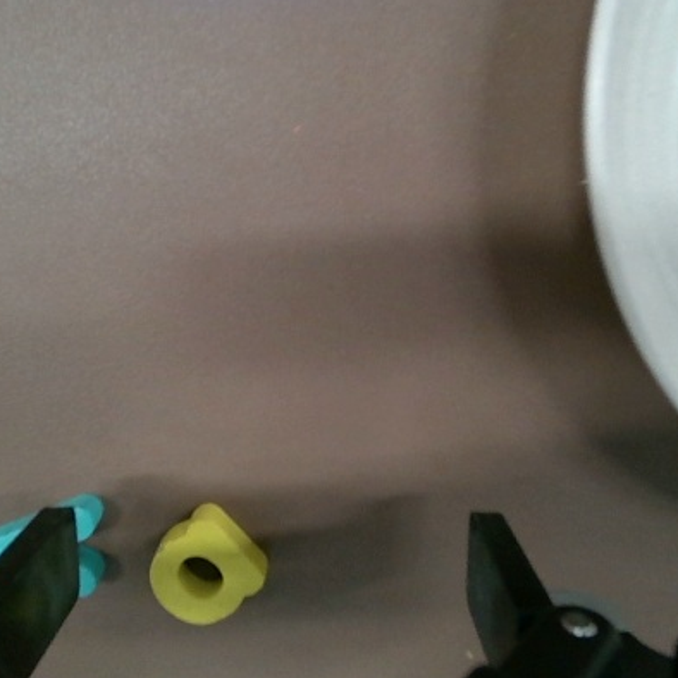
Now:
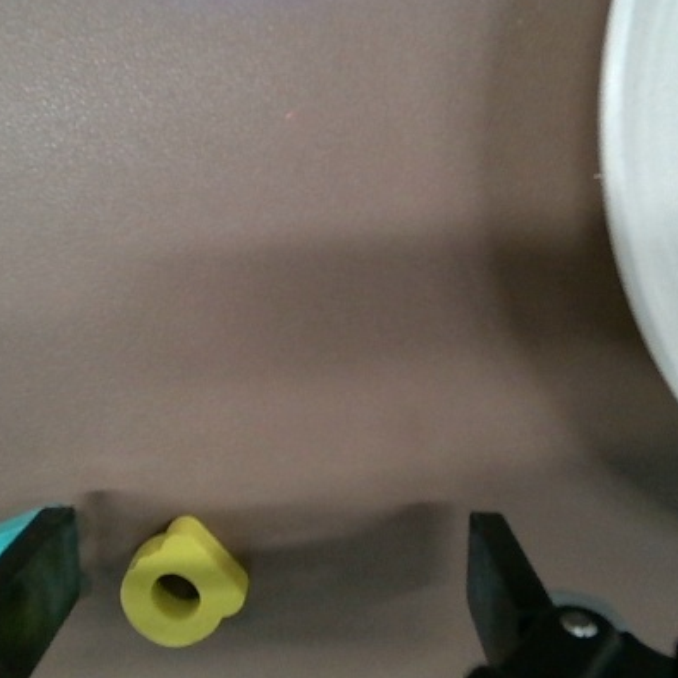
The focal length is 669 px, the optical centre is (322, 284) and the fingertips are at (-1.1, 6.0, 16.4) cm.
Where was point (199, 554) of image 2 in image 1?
[221, 538]
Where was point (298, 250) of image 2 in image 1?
[308, 254]
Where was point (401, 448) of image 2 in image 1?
[409, 436]
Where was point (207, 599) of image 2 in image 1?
[229, 580]
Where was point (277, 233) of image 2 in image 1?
[288, 238]
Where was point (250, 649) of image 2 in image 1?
[271, 625]
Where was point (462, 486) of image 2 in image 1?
[467, 471]
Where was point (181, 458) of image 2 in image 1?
[204, 449]
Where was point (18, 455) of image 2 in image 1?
[52, 448]
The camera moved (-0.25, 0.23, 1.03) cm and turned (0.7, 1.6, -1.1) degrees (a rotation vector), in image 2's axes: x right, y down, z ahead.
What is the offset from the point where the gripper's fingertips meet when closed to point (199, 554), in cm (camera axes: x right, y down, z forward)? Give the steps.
Match in image 1: (221, 538)
Lens distortion: small
Without the rotation = (221, 538) rotated by (-0.7, -1.6, 1.1) degrees = (196, 546)
Shift in y = 546 - 554 = -8 px, too small to triangulate
Depth by eye: about 14.7 cm
Right of the camera = (x - centre x) * depth / focal length = (199 - 322) * 14.7 / 669 = -2.7 cm
Down from the camera = (y - centre y) * depth / focal length = (554 - 284) * 14.7 / 669 = 5.9 cm
From the fingertips = (right, down, depth) - fingertips = (-2.7, 5.9, 14.7) - (-1.1, 6.0, 16.4) = (-1.6, -0.1, -1.7) cm
Between the fingers? yes
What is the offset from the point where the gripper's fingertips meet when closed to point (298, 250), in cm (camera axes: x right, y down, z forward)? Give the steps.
Match in image 1: (308, 254)
Lens distortion: small
Without the rotation = (308, 254) rotated by (-0.7, -1.6, 1.1) degrees = (290, 262)
Shift in y = 262 - 250 = 12 px
Pixels from centre = 262 - 284 = -22 px
Depth = (focal length * move down - pixels from centre * move ahead) / shift = (669 * 0.23 - (-22) * 1.03) / 12 = (153.87 - (-22.66)) / 12 = 176.53 / 12 = 14.7 cm
Right of the camera = (x - centre x) * depth / focal length = (298 - 322) * 14.7 / 669 = -0.5 cm
Down from the camera = (y - centre y) * depth / focal length = (250 - 284) * 14.7 / 669 = -0.7 cm
From the fingertips = (right, down, depth) - fingertips = (-0.5, -0.7, 14.7) - (-1.1, 6.0, 16.4) = (0.6, -6.7, -1.7) cm
Between the fingers? no
